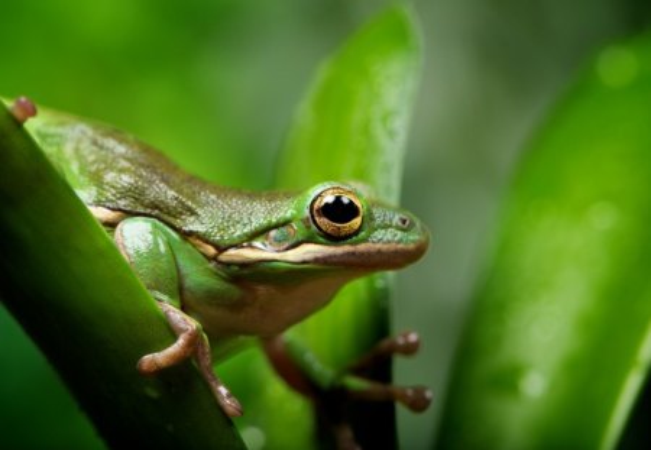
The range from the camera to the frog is 14.9 centimetres.
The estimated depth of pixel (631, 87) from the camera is 19.5 centimetres.
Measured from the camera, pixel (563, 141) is 19.4 centimetres away.
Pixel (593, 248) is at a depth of 17.9 centimetres.
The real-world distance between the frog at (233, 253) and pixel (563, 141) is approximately 6.2 centimetres.
